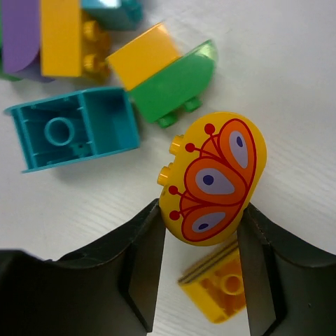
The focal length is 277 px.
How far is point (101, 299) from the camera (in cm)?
6.0
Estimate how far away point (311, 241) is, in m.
0.175
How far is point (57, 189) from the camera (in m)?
0.172
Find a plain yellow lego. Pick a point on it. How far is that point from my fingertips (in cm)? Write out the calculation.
Where the fingertips would meet: pixel (200, 205), depth ~ 14.9 cm
Plain yellow lego: pixel (220, 290), depth ~ 16.1 cm
Forward = object depth - fingertip depth = 16.1 - 14.9 = 1.2 cm
Right of the fingertips ~ 1.2 cm
Down from the fingertips ~ 5.2 cm
Distance = sqrt(forward**2 + right**2 + down**2) = sqrt(1.2**2 + 1.2**2 + 5.2**2) = 5.5 cm
